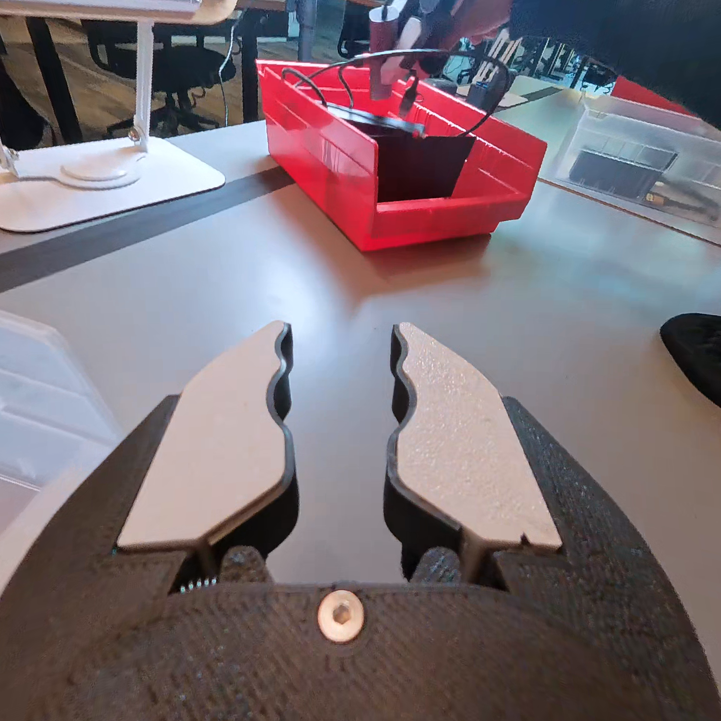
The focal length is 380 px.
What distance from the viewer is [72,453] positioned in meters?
0.163

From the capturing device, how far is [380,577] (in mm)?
186

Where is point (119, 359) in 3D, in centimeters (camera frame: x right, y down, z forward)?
(-15.7, -0.2, 24.2)

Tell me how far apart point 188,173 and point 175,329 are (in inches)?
10.36

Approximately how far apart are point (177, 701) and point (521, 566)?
49 millimetres

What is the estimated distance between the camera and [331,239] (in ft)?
1.289

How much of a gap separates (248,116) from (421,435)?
105.76 inches

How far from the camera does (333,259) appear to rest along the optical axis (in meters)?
0.369

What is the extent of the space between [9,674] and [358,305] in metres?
0.296

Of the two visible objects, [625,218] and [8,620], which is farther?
[625,218]

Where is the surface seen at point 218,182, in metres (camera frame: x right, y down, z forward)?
(-0.165, -0.205, 0.429)

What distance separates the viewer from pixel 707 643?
0.195 metres

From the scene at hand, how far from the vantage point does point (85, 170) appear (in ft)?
1.254

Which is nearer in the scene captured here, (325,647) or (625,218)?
(325,647)

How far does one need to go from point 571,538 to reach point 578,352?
31.1 centimetres

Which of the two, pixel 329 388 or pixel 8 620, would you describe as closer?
pixel 8 620

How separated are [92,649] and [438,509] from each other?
52mm

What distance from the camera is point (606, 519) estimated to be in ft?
0.226

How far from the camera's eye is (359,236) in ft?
1.220

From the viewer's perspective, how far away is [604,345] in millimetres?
350

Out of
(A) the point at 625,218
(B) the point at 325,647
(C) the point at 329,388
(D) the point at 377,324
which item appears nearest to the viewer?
(B) the point at 325,647

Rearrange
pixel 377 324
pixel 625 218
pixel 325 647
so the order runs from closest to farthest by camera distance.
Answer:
pixel 325 647, pixel 377 324, pixel 625 218

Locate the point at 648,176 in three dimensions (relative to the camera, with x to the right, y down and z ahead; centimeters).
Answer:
(43.5, -28.1, 59.9)
